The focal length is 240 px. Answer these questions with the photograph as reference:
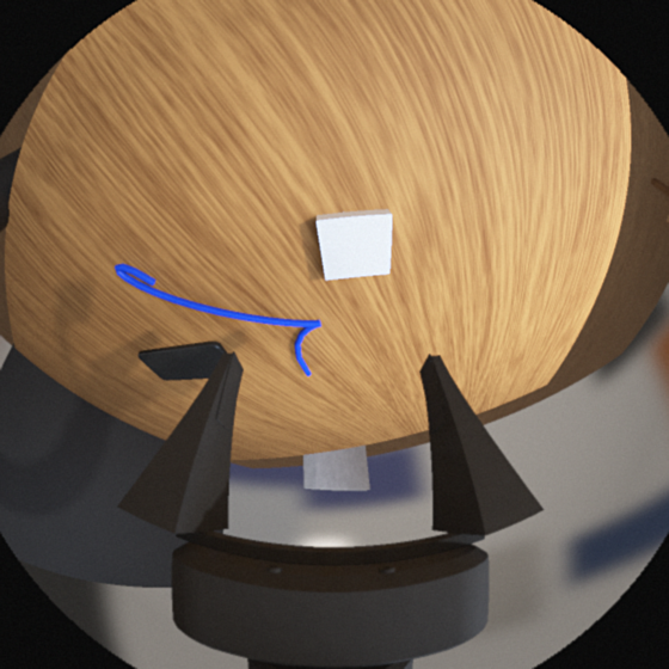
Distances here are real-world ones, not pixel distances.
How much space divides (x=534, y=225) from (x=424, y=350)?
19.1 cm

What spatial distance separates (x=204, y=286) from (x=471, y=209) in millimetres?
226

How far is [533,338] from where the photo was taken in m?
0.285

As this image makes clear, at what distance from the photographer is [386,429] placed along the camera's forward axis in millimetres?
525

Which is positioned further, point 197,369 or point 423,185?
point 197,369

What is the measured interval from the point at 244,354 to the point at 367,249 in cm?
18.4

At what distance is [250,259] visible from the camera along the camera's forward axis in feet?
0.567

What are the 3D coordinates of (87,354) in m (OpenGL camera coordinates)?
(-0.407, -0.033, -0.248)

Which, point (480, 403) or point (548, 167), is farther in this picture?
point (480, 403)

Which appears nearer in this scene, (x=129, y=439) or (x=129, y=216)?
(x=129, y=216)

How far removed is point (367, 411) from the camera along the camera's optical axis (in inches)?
16.60

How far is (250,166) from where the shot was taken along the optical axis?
118 mm

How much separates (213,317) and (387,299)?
16.8 centimetres

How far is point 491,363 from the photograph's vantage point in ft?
1.076

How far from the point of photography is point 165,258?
15.9 cm

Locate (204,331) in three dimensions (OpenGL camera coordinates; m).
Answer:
(-0.137, 0.003, -0.231)

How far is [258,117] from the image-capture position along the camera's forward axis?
9.4 centimetres
